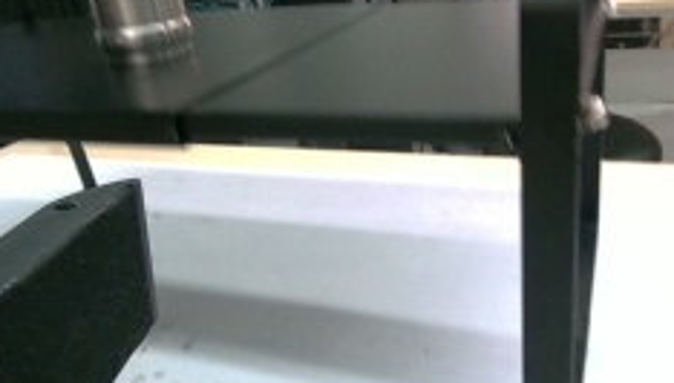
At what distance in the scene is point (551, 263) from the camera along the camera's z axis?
167 millimetres

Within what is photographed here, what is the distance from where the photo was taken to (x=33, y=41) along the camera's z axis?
1.277ft

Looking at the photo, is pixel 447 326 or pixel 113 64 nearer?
pixel 113 64

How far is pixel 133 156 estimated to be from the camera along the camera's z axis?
0.619 metres

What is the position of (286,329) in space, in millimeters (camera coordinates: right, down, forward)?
(-25, 73, 338)

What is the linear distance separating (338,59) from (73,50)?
17.1 centimetres

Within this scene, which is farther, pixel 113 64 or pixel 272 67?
pixel 113 64

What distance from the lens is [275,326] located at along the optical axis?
34.1 centimetres

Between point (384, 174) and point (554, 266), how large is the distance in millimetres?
331

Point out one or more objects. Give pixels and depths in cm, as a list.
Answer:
- leg [557, 251]: 16.4 cm

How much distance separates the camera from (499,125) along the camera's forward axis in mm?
164

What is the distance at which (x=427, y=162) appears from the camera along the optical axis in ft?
1.691

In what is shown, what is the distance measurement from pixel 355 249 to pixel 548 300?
0.234m

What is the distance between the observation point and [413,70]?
0.220 m

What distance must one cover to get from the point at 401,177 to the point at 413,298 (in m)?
0.159

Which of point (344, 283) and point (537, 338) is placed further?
point (344, 283)

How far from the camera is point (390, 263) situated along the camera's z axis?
1.244ft

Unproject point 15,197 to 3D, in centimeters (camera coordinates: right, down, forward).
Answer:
(-27.3, 0.4, 56.4)
